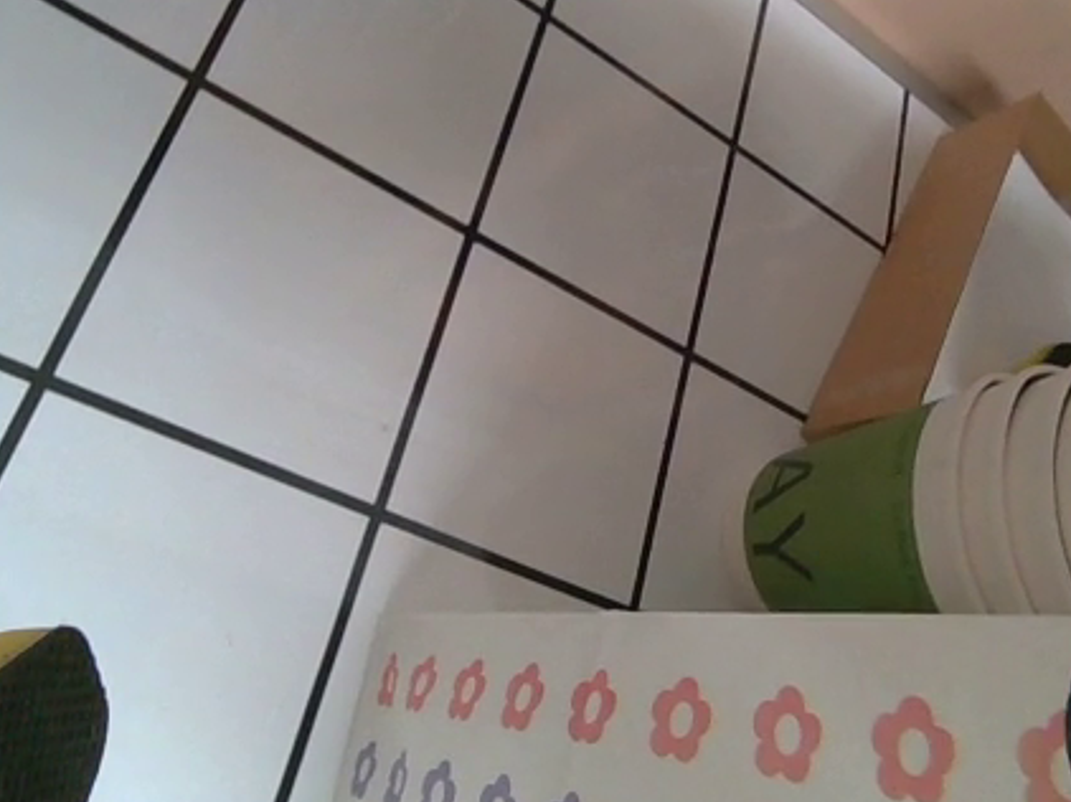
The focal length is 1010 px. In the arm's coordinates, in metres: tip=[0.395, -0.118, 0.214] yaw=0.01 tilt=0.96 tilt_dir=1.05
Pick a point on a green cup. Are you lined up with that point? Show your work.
Green cup: at (826, 524)
Going straight down, the gripper lands at: (104, 656)
Error right in the picture ≈ 0.201 m
Error up in the picture ≈ 0.041 m
Picture right, in the arm's axes = (cos(yaw), sin(yaw)) = (cos(0.01), sin(0.01)) = (1.000, 0.010)
Picture up, in the arm's axes = (-sin(yaw), cos(yaw)) = (-0.010, 1.000)
Move = error right × picture right + error up × picture up = 0.201 × (1.000, 0.010) + 0.041 × (-0.010, 1.000) = (0.201, 0.043) m
Target = tip + move = (0.395, -0.118) + (0.201, 0.043) = (0.596, -0.075) m
Length of the move = √(0.201² + 0.043²) = 0.206 m
Lined up (within 0.02 m)? 0.206 ≥ 0.02, so no
